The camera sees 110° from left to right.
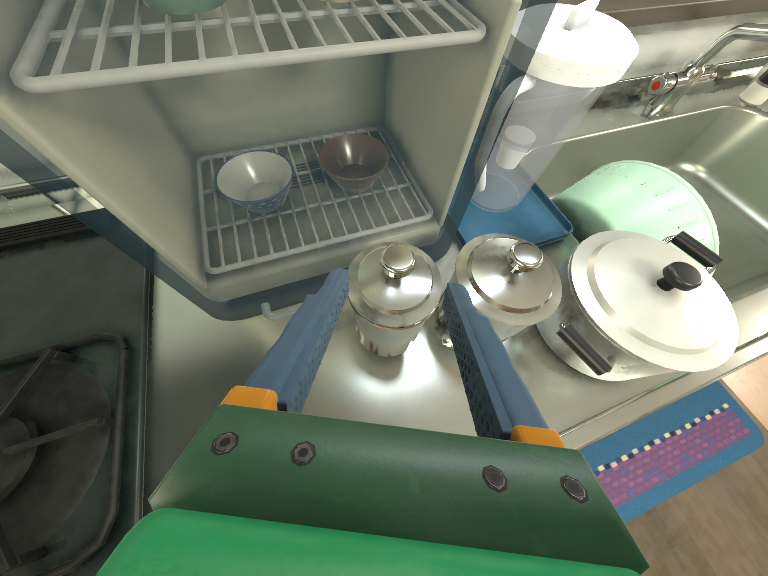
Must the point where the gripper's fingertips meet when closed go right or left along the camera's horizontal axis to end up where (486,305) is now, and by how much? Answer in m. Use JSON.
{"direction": "right", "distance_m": 0.097}

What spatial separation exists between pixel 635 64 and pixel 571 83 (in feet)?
2.19

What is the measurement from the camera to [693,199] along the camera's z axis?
0.40 m

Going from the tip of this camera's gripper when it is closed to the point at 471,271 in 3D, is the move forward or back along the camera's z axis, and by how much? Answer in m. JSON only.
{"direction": "forward", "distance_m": 0.119}

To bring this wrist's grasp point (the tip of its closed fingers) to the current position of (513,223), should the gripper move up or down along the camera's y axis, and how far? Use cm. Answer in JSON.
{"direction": "up", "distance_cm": 11.6}

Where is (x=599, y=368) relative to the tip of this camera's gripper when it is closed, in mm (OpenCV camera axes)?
(209, 81, 105)

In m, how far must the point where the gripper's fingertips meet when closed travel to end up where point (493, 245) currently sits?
0.18

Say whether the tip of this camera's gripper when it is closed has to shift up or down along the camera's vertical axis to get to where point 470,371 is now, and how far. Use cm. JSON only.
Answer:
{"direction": "down", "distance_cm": 3.2}

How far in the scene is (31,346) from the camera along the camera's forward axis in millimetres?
343

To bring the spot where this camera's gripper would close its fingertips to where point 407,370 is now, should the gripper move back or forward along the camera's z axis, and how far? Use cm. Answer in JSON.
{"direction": "forward", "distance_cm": 19.4}

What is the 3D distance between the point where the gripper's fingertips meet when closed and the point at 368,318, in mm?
90

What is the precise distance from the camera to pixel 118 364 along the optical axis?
32.9cm

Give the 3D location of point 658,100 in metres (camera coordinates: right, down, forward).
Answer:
(0.699, -0.477, 0.692)

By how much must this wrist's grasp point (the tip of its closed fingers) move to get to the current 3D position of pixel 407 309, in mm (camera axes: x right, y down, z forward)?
(14, 20, 80)

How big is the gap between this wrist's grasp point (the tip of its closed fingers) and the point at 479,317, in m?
0.06

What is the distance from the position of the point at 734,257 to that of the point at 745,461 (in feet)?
3.31

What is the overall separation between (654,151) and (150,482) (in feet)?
4.24

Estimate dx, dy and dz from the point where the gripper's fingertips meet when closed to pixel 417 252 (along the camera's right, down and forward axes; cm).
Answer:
(2.7, -3.7, 11.7)

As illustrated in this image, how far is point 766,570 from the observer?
93.5 centimetres

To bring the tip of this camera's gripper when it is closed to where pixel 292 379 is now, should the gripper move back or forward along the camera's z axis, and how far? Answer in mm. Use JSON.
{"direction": "back", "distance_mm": 86}
